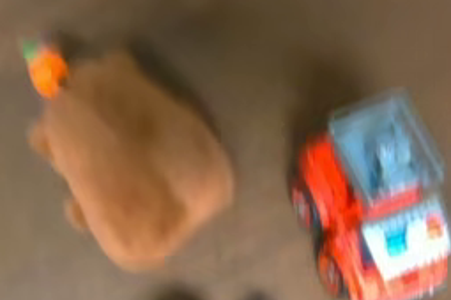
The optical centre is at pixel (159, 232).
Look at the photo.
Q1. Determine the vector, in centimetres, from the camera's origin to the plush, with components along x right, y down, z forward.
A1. (-1.3, -4.0, 27.3)

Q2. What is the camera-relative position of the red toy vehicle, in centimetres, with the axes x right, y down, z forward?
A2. (9.8, -2.4, 27.2)

